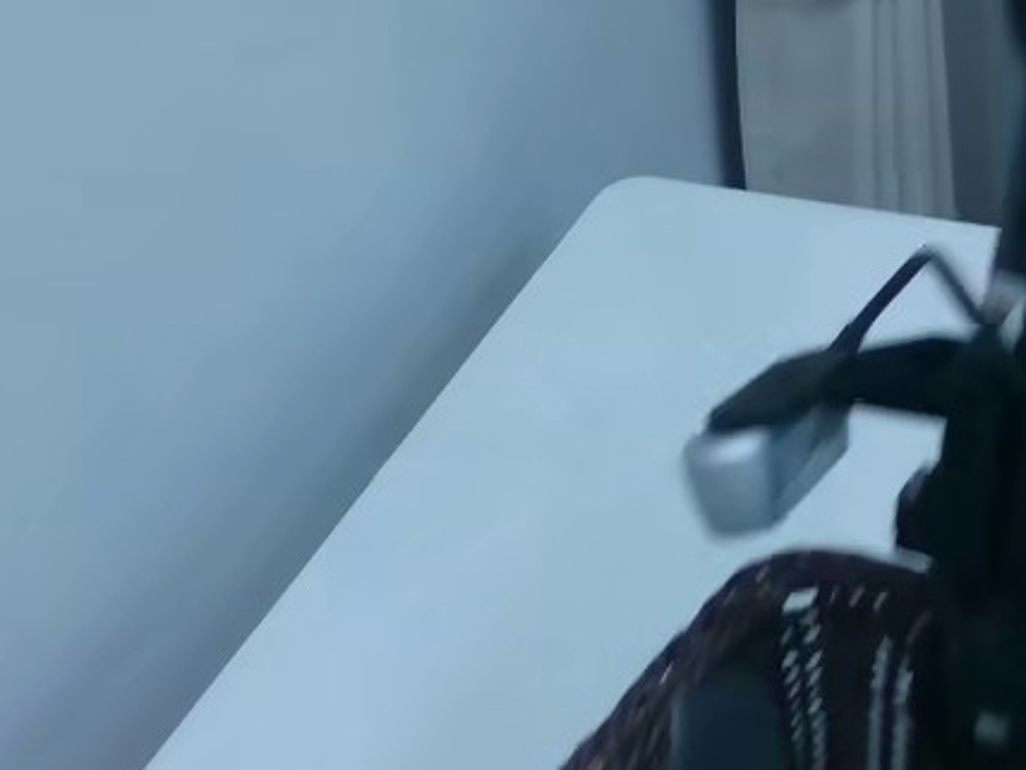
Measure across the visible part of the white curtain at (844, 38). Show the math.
Actual span ~ 18.9 cm
Edge pixels: (737, 44), (943, 34)
Apparent span = sqrt((943 - 737)**2 + (44 - 34)**2) = 206 px
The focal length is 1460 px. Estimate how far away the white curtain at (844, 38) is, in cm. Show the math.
Distance from the camera = focal length * actual span / apparent span = 1460 * 18.9 / 206 = 134.0 cm
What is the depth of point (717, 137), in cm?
139.0
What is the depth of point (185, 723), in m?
0.75
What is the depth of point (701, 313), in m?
0.89
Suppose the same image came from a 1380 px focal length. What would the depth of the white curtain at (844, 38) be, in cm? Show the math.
Distance from the camera = focal length * actual span / apparent span = 1380 * 18.9 / 206 = 126.6 cm
